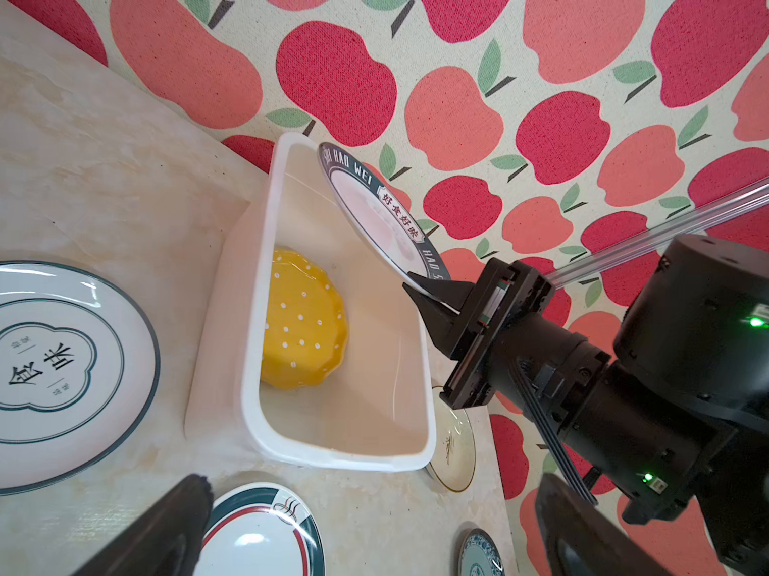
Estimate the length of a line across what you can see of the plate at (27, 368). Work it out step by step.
True size ~ 18.1 cm
Edge pixels: (26, 262), (26, 490)
Apparent size = 490 - 262 = 228 px
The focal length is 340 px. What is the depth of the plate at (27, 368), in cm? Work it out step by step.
Depth = focal length * true size / apparent size = 340 * 18.1 / 228 = 27.0 cm
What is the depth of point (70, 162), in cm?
37.5
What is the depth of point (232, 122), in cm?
53.1
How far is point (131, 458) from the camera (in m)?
0.321
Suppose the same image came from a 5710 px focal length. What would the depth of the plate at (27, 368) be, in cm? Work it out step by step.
Depth = focal length * true size / apparent size = 5710 * 18.1 / 228 = 453.3 cm
